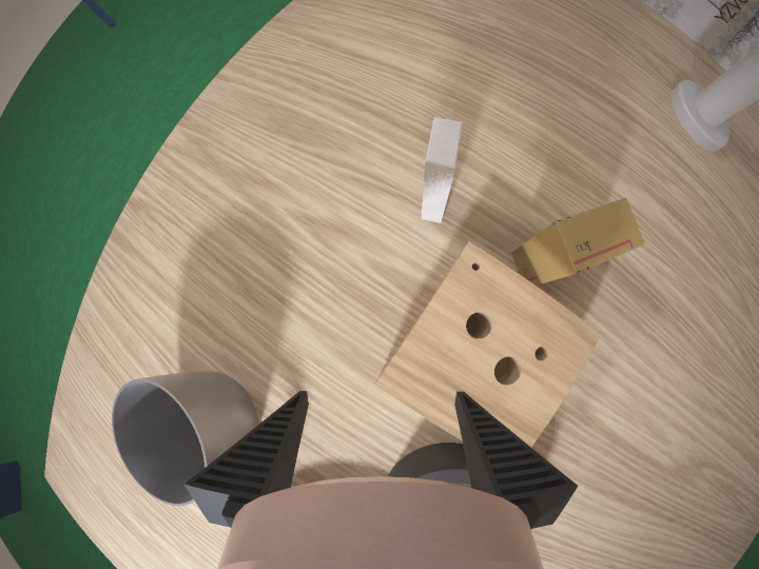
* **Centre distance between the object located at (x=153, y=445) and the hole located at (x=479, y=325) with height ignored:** 8.6 in
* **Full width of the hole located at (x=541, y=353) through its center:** 0.4 in
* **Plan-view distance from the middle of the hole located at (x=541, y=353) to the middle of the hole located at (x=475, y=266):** 2.7 in
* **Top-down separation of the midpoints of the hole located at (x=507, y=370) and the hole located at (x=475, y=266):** 2.7 in
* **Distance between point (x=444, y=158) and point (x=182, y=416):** 11.4 in
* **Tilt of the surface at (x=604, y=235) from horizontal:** 0 deg
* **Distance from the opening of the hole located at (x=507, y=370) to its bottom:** 1.1 in
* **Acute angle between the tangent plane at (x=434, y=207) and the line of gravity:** 0 deg
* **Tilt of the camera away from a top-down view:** 8 deg
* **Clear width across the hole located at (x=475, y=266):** 0.2 in
